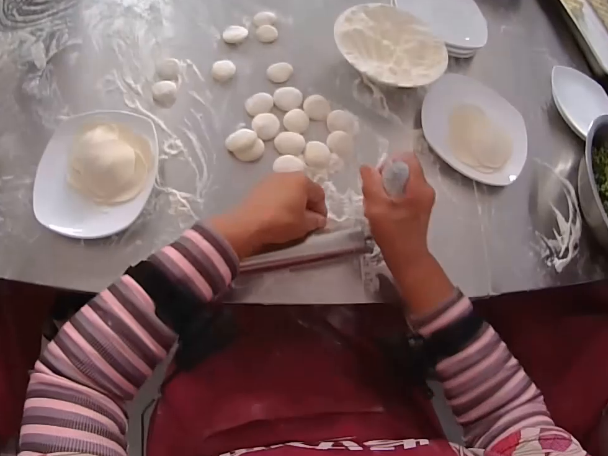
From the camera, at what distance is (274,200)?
0.351m

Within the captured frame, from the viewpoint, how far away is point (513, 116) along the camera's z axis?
539 millimetres

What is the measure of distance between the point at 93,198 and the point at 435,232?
0.436 metres

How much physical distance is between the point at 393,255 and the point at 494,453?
0.733ft

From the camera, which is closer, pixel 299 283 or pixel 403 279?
pixel 403 279

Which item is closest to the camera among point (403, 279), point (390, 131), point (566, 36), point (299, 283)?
point (403, 279)

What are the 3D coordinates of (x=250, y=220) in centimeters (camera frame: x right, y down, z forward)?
(-4.7, -0.6, 33.4)

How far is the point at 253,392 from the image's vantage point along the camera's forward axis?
38.7 centimetres

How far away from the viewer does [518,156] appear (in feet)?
1.685

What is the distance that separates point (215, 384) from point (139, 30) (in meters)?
0.558

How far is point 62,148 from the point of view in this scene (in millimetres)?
442

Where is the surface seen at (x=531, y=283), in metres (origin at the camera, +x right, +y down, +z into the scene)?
(0.321, 0.085, 0.469)

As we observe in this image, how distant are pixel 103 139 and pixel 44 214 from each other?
0.420ft

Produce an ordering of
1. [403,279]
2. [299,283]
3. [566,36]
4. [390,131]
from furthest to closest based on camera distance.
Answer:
[566,36], [390,131], [299,283], [403,279]

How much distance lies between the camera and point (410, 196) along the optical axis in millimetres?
360

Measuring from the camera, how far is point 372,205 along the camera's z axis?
377mm

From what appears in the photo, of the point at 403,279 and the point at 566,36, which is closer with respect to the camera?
the point at 403,279

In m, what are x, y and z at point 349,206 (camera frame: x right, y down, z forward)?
(0.057, -0.027, 0.474)

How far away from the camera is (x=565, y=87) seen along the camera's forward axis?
57.4cm

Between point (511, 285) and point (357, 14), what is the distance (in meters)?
0.460

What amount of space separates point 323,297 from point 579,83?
0.664 m

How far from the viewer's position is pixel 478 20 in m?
0.585
